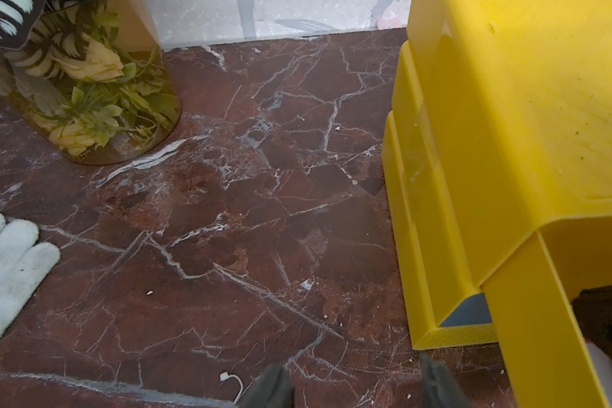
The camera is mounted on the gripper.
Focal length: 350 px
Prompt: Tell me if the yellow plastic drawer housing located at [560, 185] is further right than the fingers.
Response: yes

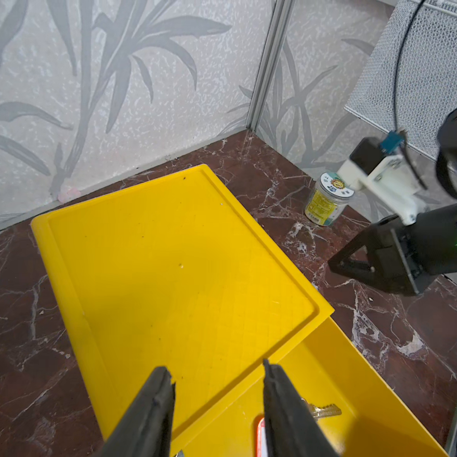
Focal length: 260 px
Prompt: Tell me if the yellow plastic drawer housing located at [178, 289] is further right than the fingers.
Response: no

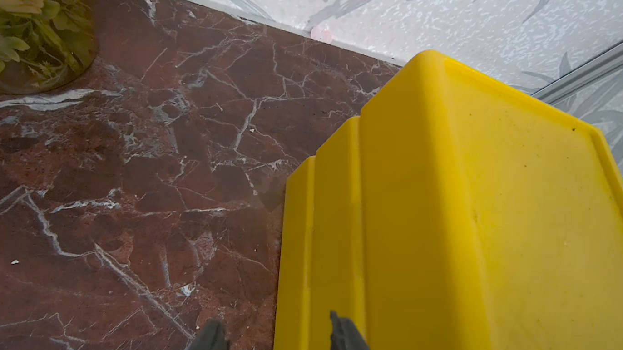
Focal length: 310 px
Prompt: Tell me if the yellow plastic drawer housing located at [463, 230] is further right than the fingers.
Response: yes

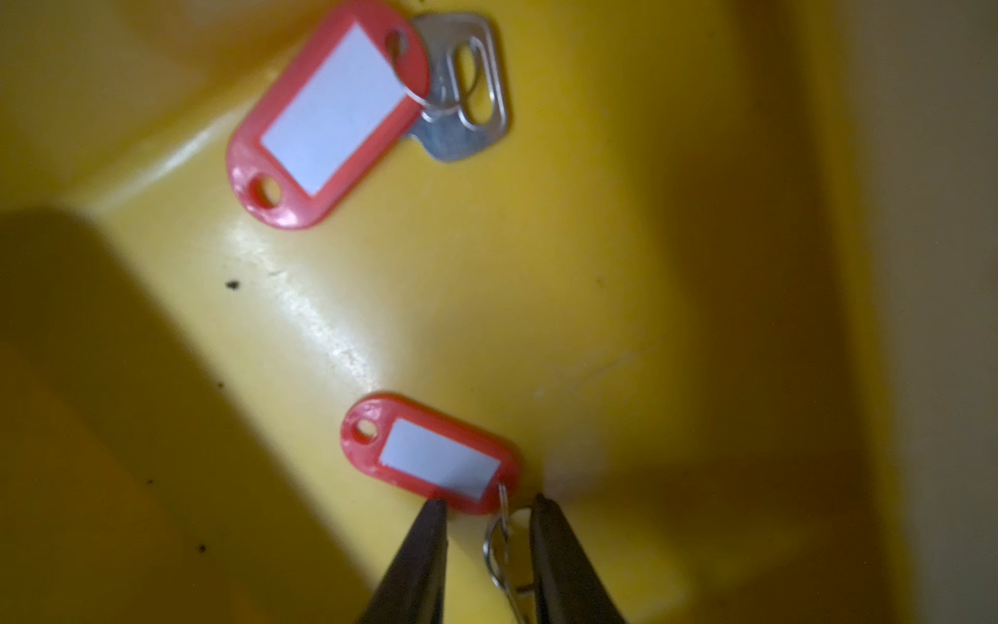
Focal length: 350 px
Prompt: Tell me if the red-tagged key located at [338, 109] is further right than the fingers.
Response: no

